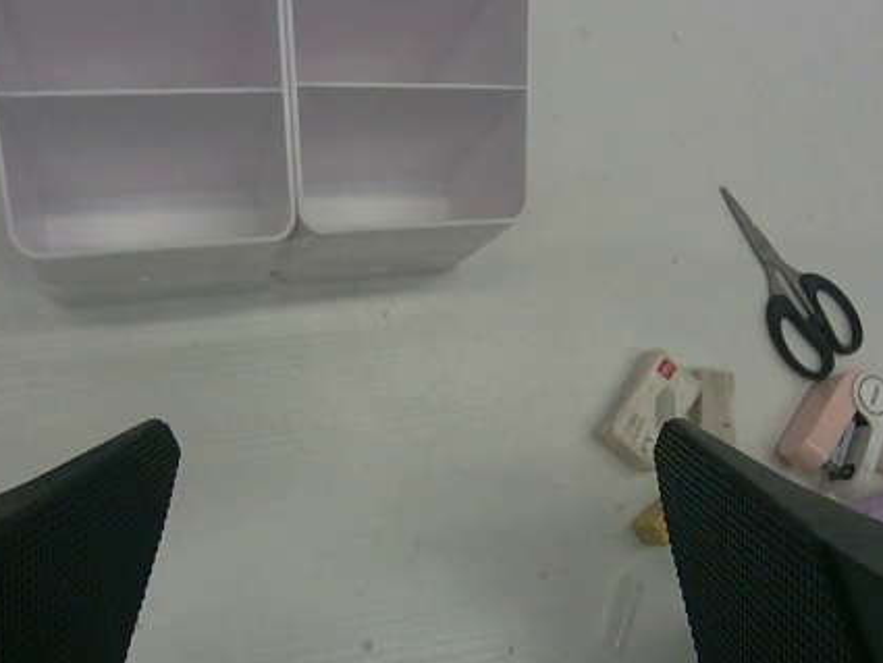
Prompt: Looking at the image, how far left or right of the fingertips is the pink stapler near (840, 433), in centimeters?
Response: right: 20.9 centimeters

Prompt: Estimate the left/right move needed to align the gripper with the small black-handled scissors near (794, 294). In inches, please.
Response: right: 8.0 inches

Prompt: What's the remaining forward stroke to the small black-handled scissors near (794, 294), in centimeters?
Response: around 23.5 centimeters

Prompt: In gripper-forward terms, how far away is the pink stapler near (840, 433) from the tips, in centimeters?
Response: around 15.5 centimeters

